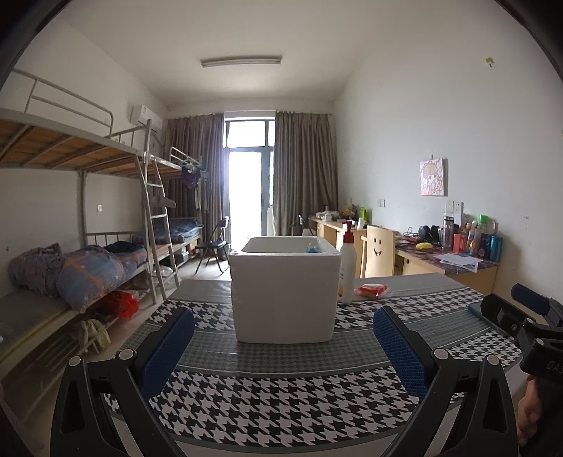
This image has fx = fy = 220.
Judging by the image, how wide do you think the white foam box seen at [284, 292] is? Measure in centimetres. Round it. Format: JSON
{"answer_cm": 17}
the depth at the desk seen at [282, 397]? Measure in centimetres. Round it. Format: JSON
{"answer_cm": 23}
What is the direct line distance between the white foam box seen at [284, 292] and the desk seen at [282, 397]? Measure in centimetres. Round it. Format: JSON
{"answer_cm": 16}
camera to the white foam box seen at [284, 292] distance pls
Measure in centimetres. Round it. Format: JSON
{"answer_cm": 33}
